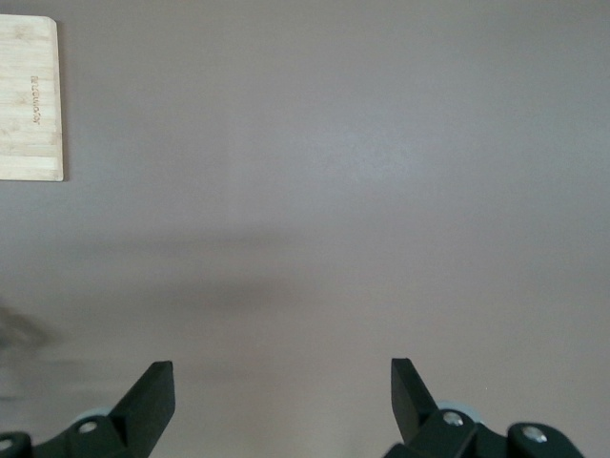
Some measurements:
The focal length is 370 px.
Tell me how far into the scene the board near (30, 94) sits, measured from the camera.
A) 16 cm
B) 30 cm
C) 9 cm
D) 55 cm
D
Tell me how far into the scene the surface at (398, 249) sits, measured from the camera.
A) 128 cm
B) 60 cm
C) 28 cm
D) 13 cm
B
Tell me how far into the scene the surface at (245, 406) sits, measured from the camera.
A) 63 cm
B) 9 cm
C) 33 cm
D) 17 cm
A
Tell me how far into the scene the surface at (436, 265) sits, measured from the camera.
A) 114 cm
B) 61 cm
C) 213 cm
D) 401 cm
B
Tell me how far into the scene the surface at (441, 29) sits, measured from the camera.
A) 56 cm
B) 106 cm
A
Tell me how far into the scene the surface at (338, 324) sits, measured from the camera.
A) 62 cm
B) 19 cm
C) 34 cm
D) 110 cm
A
What's the camera depth reading for the surface at (366, 311)?
A) 132 cm
B) 61 cm
C) 284 cm
B
